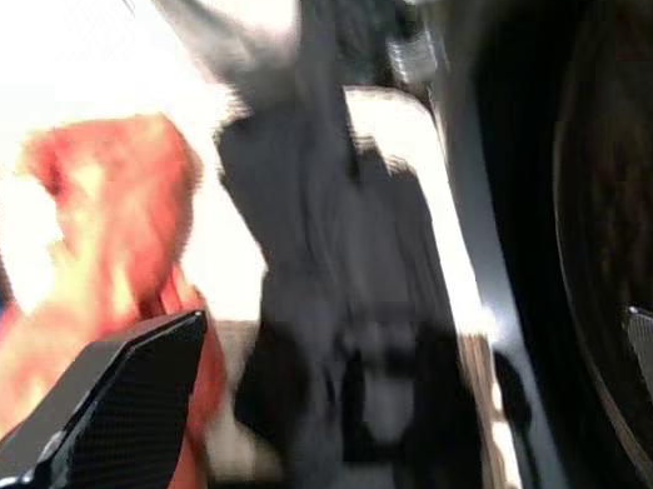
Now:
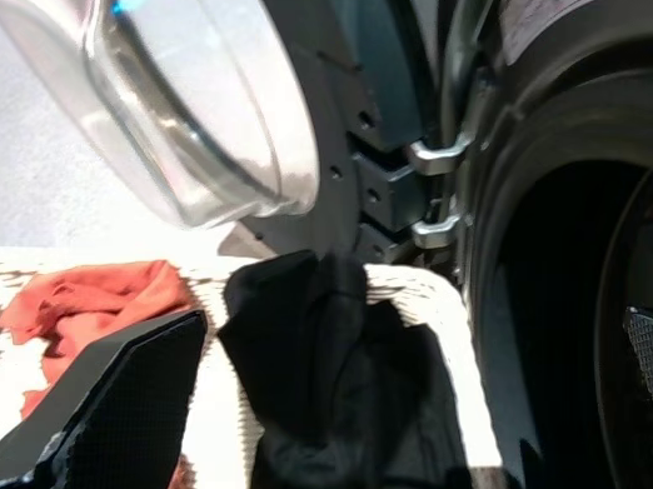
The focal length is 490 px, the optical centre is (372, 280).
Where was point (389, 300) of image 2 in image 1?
[374, 149]
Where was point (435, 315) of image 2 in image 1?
[415, 156]
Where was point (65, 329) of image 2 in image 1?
[80, 180]
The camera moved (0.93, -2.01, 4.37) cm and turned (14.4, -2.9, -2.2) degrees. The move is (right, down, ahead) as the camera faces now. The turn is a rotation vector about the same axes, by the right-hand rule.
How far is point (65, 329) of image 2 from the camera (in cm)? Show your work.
Same point in image 1: (80, 180)
Lens distortion: small
Without the rotation = (80, 180) rotated by (-14.4, 2.9, 2.2) degrees = (120, 295)
Parallax in x = 120 - 65 = 55 px
Pixels from centre = 120 - 372 = -252 px
Depth = (focal length × move right - pixels from centre × move ahead) / parallax = (490 × 0.93 - (-252) × 4.37) / 55 = (455.7 - (-1101.24)) / 55 = 1556.94 / 55 = 28.3 cm
